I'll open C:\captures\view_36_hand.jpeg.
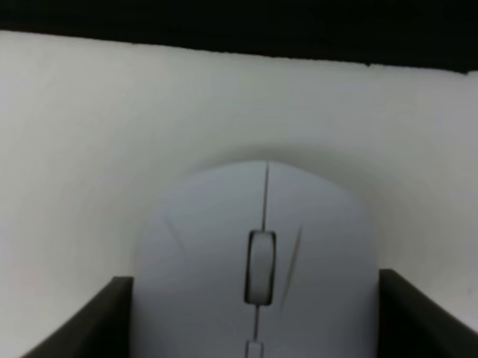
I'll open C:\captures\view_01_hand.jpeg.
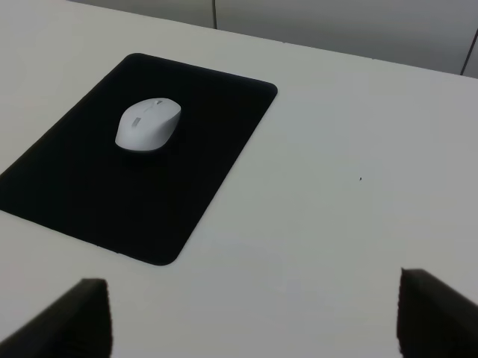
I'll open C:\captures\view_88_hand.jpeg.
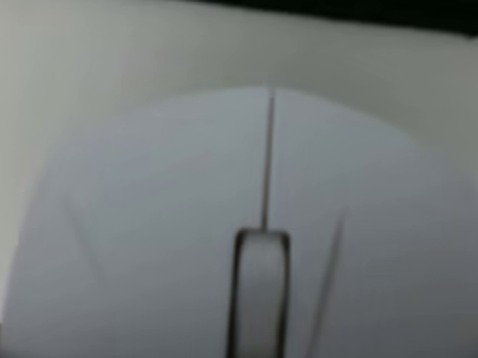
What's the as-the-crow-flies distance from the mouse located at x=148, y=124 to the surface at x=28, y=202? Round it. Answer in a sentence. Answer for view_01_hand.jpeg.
The actual distance between the mouse located at x=148, y=124 and the surface at x=28, y=202 is close to 15 centimeters.
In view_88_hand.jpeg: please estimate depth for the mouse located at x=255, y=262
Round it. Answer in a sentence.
The distance from the camera to the mouse located at x=255, y=262 comes out to 10 centimeters.
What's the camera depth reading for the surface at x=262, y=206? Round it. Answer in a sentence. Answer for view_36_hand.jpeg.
The range from the camera to the surface at x=262, y=206 is 10 centimeters.
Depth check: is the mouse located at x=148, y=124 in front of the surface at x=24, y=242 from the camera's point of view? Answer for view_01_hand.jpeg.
No.
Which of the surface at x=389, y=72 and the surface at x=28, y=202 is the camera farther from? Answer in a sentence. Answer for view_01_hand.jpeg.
Between the surface at x=389, y=72 and the surface at x=28, y=202, the greater distance from the camera belongs to the surface at x=389, y=72.
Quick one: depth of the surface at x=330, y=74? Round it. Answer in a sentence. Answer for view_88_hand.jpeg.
Relative to the camera, the surface at x=330, y=74 sits at a depth of 18 centimeters.
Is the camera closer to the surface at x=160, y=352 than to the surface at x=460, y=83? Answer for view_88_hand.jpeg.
Yes.
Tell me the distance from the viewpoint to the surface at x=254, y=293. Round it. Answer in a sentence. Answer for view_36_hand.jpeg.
The distance from the camera to the surface at x=254, y=293 is 10 centimeters.
